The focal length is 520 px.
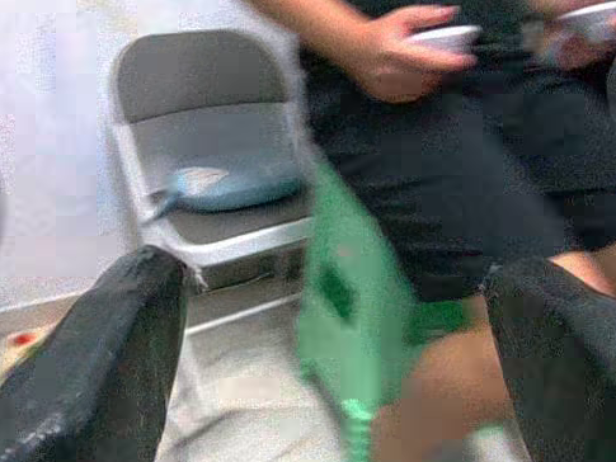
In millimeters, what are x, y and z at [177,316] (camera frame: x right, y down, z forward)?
(-23, 15, 91)

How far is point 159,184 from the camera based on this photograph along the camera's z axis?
1.136 metres

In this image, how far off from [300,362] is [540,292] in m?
1.068

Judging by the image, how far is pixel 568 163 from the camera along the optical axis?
0.644 metres

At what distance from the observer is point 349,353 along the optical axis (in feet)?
2.818

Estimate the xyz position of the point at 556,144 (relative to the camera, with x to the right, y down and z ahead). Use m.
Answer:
(0.313, -0.109, 0.656)

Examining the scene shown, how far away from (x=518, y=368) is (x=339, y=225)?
0.779 m

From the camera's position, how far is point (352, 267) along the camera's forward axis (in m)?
0.840

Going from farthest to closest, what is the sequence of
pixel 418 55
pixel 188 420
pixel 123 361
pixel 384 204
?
pixel 188 420, pixel 384 204, pixel 418 55, pixel 123 361

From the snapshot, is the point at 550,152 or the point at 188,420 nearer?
the point at 550,152

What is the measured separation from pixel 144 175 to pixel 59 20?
0.346m

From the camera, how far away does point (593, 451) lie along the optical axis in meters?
0.067

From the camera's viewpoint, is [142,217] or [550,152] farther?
[142,217]

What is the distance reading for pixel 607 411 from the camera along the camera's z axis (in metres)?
0.063

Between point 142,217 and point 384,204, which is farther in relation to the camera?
point 142,217

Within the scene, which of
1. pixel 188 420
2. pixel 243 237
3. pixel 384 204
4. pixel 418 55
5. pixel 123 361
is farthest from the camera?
pixel 188 420

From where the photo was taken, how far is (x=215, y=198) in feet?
3.215

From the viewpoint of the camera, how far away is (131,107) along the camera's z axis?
104.7 centimetres

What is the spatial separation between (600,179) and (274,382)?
0.767 meters

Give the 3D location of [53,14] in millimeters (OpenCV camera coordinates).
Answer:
(-509, -433, 1039)

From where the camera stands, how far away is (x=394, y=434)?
2.424 feet

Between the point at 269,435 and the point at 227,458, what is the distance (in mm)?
93

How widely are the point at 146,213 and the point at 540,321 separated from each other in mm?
1004
